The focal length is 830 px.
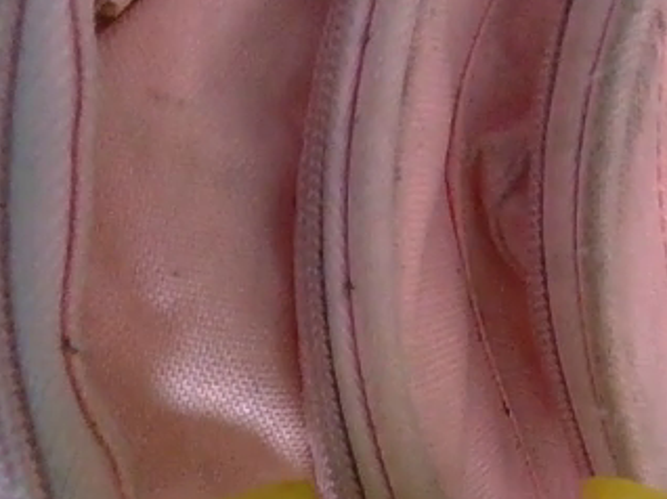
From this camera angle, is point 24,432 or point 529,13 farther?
point 529,13

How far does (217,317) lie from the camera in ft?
0.318

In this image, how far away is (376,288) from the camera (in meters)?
0.093

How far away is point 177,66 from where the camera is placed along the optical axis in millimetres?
97

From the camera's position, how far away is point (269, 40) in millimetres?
102

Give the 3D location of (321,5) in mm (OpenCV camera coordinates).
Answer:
(-1, -31, 104)

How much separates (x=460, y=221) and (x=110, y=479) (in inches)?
2.01

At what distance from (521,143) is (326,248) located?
33mm

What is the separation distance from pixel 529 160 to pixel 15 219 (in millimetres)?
62

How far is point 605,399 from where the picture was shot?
108 mm

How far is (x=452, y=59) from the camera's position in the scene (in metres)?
0.102

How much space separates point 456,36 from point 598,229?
1.21 inches

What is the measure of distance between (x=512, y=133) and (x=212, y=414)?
53 mm

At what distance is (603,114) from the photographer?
10.4cm

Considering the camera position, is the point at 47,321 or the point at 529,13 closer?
the point at 47,321

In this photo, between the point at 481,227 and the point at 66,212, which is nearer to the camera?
the point at 66,212

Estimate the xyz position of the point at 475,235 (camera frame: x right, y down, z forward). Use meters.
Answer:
(0.019, -0.002, 0.109)

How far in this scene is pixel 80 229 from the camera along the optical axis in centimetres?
8.4

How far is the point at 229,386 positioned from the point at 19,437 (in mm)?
23

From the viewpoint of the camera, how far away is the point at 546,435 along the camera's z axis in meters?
0.113

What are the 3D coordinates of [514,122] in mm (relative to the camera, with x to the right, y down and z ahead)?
(25, -17, 110)
